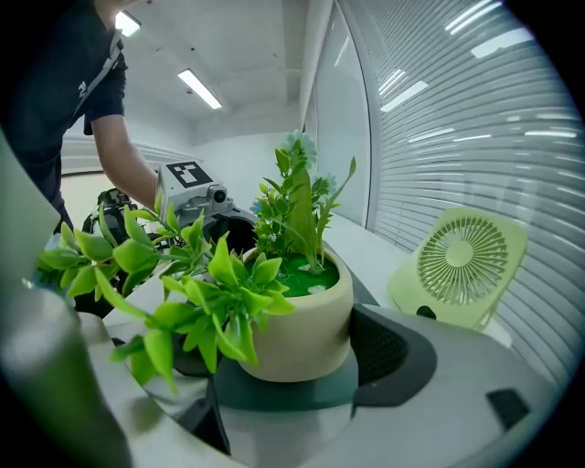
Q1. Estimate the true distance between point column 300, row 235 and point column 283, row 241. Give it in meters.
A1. 0.014 m

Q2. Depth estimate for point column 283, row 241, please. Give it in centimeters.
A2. 10.8 cm

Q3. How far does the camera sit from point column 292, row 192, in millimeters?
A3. 104 mm

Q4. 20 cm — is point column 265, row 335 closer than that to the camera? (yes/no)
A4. yes

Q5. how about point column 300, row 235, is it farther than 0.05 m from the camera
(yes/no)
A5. yes

